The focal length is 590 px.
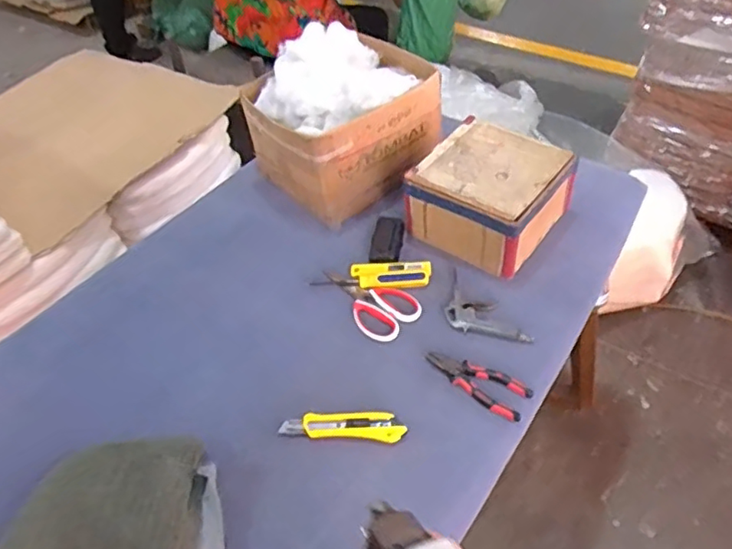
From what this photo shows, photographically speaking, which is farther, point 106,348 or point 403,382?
point 106,348

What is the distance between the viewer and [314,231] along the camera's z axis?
1094 mm

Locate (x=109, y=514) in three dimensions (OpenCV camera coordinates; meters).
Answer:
(-0.293, 0.275, 0.692)

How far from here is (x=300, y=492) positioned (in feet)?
2.527

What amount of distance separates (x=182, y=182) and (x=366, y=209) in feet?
2.936

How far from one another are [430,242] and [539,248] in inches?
7.52

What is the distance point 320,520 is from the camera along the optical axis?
0.754m

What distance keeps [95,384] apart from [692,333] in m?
1.667

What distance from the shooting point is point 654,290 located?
1764 millimetres

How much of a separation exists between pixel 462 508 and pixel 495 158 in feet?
1.860

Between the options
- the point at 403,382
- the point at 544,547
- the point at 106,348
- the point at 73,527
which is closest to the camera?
the point at 73,527

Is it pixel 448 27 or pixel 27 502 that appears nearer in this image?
pixel 27 502

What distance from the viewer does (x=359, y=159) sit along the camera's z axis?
3.386 ft

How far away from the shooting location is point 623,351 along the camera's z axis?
5.695 feet

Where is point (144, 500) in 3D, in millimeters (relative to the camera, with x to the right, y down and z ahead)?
(-260, 265, 707)

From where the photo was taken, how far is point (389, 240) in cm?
104.4

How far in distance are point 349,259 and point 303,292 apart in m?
0.100

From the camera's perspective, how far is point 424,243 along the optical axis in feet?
3.539

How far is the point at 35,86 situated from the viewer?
219.1 centimetres

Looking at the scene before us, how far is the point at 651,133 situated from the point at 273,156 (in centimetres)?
133.5

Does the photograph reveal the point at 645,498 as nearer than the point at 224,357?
No

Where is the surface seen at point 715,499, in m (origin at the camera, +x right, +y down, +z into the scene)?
(0.849, 0.546, 1.403)

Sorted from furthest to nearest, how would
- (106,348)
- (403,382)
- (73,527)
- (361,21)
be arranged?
(361,21), (106,348), (403,382), (73,527)
